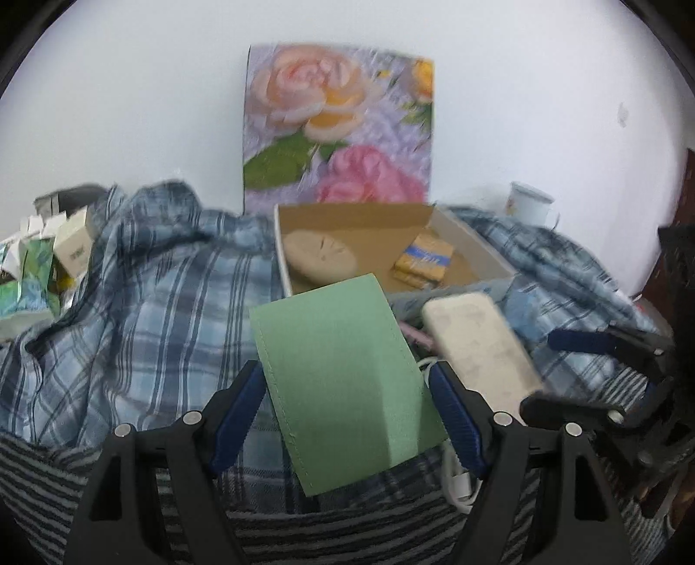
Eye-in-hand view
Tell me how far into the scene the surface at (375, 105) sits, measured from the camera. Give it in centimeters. 32.9 cm
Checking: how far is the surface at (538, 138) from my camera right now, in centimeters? 45.1 cm
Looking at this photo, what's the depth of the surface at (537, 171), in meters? 0.507 m
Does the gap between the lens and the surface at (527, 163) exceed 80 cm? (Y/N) N
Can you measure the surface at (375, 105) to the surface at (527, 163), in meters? 0.439 m
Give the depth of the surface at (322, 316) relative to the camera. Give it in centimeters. 12.3 cm
